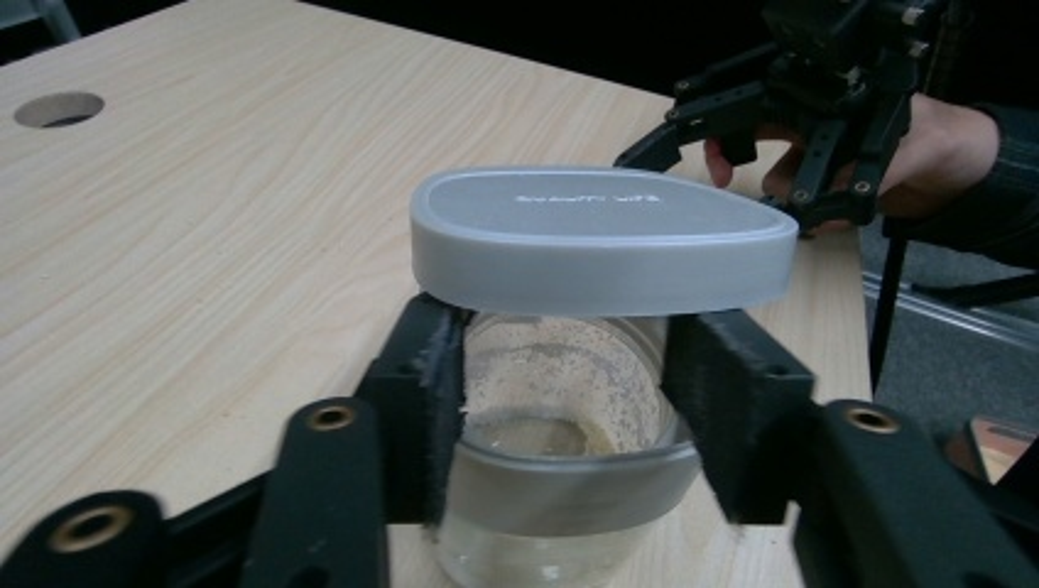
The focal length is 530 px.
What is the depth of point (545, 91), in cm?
42.5
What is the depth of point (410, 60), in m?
0.446
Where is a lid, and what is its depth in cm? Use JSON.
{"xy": [572, 241], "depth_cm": 8.0}
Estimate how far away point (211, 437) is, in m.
0.207
